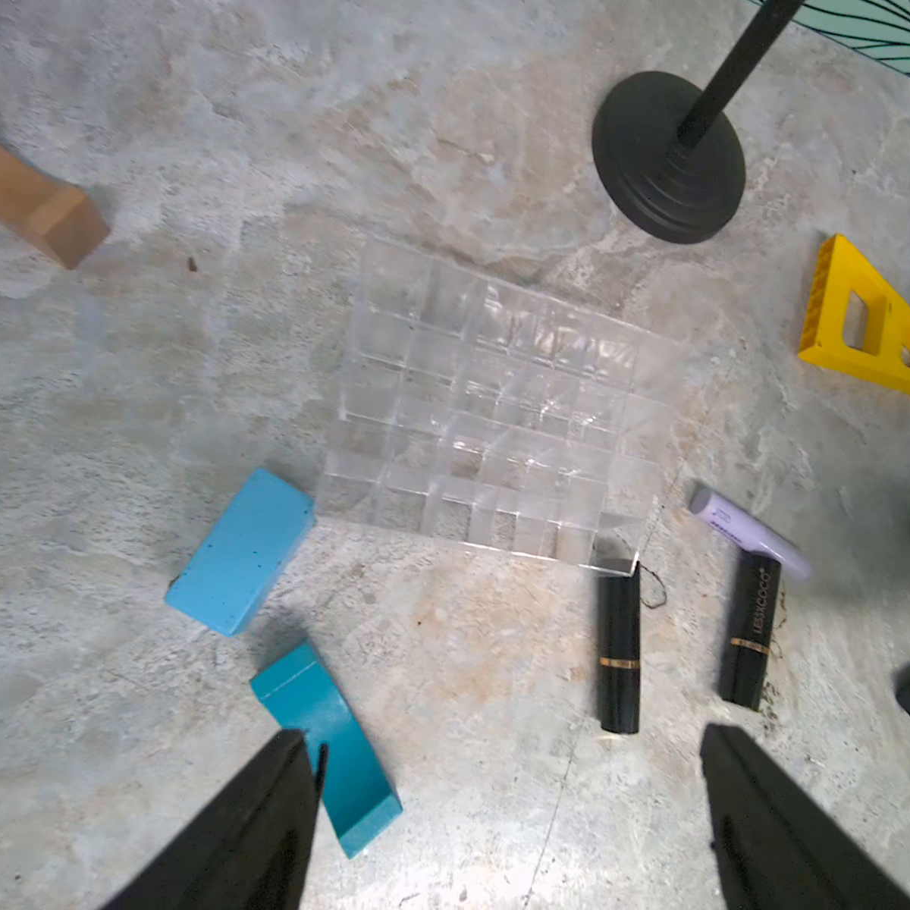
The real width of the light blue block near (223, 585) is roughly 30 millimeters.
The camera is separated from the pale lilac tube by 293 millimeters.
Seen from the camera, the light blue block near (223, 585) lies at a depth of 195 millimeters.
